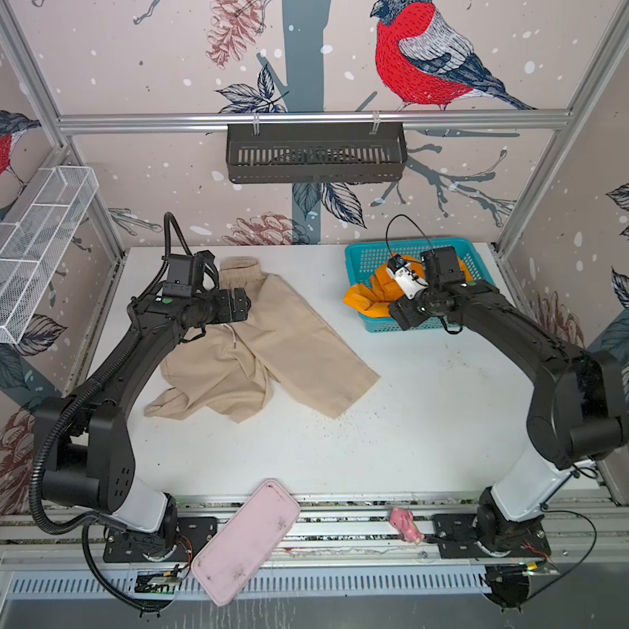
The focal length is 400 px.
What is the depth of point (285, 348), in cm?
99.1
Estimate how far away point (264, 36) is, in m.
0.84
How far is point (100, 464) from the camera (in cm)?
43.5
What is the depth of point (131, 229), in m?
1.21
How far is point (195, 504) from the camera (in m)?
0.81
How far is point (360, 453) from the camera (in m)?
0.85
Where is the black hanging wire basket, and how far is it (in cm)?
(254, 156), 95.1 cm
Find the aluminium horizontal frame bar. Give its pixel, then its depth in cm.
(316, 121), 92.1 cm
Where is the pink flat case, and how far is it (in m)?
(230, 562), 0.694 m
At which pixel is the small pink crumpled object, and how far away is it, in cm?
(403, 520), 73.3 cm
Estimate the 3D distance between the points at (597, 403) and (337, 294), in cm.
67.1
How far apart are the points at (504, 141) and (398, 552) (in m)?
0.94
